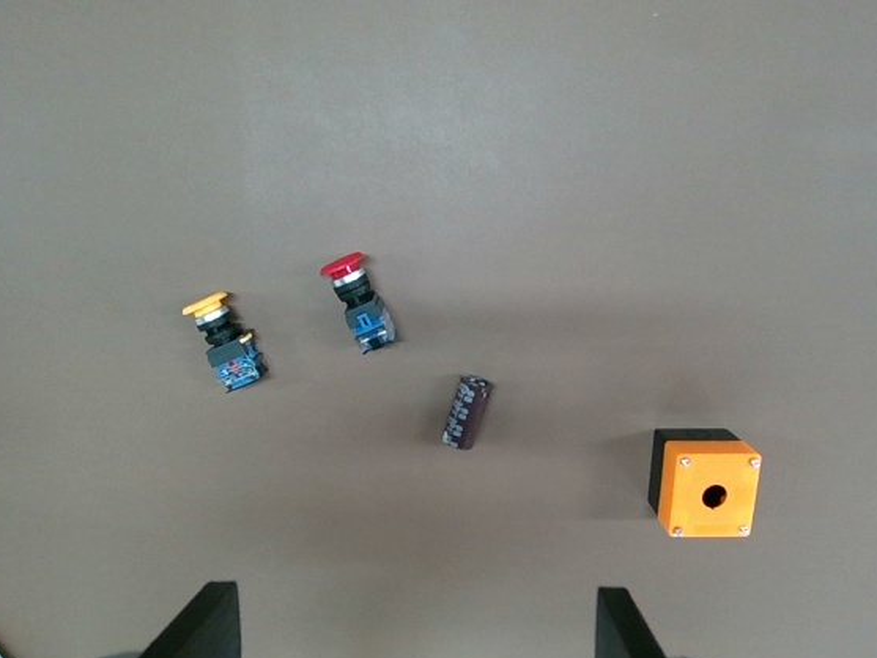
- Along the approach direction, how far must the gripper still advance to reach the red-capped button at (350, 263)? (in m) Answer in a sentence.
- Depth-wise, along the approach, the red-capped button at (350, 263) lies in front of the fingers by 0.338 m.
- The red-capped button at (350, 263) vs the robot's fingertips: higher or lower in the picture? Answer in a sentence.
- In the picture, the red-capped button at (350, 263) appears higher than the robot's fingertips.
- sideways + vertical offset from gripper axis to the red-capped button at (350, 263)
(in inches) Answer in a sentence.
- The alignment correction needed for the red-capped button at (350, 263) in the tool frame is 3.0 in left and 4.5 in up.
